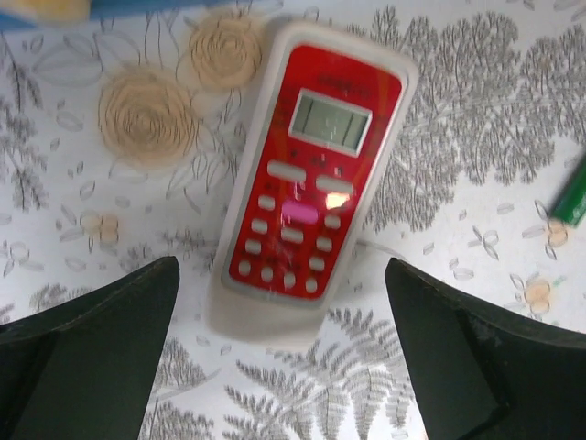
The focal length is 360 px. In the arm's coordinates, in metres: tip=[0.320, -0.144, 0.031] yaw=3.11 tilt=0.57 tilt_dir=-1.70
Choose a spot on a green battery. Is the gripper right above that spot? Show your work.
Green battery: at (569, 210)
Spot straight below the gripper: (282, 266)
Offset right in the picture: about 0.125 m
Offset up in the picture: about 0.021 m
Picture right, in the arm's axes = (cos(yaw), sin(yaw)) = (cos(3.11), sin(3.11)) = (-1.000, 0.032)
Picture up, in the arm's axes = (-sin(yaw), cos(yaw)) = (-0.032, -1.000)
Move = offset right * picture right + offset up * picture up = 0.125 * (-1.000, 0.032) + 0.021 * (-0.032, -1.000) = (-0.126, -0.017) m
New position = tip + move = (0.320, -0.144) + (-0.126, -0.017) = (0.194, -0.161) m
Distance to move = sqrt((-0.126)^2 + (-0.017)^2) = 0.127 m
Lined up (within 0.02 m)? 0.127 >= 0.02, so no
